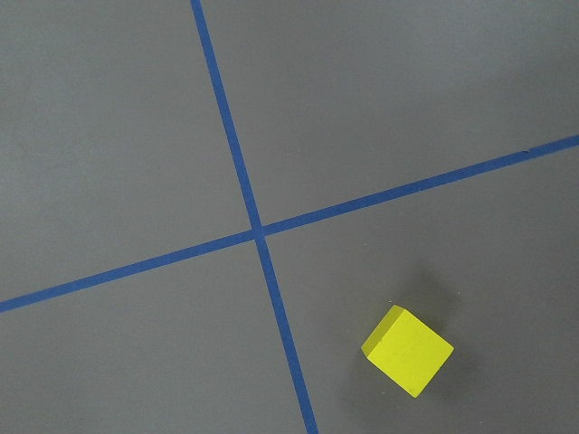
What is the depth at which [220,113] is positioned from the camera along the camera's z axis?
0.422m

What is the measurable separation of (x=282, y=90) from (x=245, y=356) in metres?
0.260

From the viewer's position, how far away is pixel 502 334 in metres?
0.377

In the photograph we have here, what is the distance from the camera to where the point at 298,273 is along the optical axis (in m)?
0.395

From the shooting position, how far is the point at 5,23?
1.482 ft

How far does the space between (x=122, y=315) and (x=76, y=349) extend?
54 millimetres

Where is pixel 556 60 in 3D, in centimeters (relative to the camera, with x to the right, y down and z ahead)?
(26.2, -15.6, 41.0)

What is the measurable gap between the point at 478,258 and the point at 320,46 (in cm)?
25.8

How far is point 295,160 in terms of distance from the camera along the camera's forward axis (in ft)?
1.348

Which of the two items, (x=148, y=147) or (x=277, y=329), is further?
(x=148, y=147)

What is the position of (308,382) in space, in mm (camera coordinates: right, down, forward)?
(17, 148, 381)

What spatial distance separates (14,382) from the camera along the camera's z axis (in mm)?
397

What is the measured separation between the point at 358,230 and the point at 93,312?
26.5 centimetres

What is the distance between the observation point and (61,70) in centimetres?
43.9

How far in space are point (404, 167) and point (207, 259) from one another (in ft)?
0.685

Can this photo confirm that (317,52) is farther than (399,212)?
Yes

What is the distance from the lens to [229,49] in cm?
43.2

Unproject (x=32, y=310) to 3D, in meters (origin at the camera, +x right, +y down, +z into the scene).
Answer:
(-0.249, 0.089, 0.405)

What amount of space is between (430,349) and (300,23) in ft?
1.098

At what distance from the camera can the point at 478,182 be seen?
398 mm

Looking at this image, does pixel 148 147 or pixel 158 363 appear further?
pixel 148 147
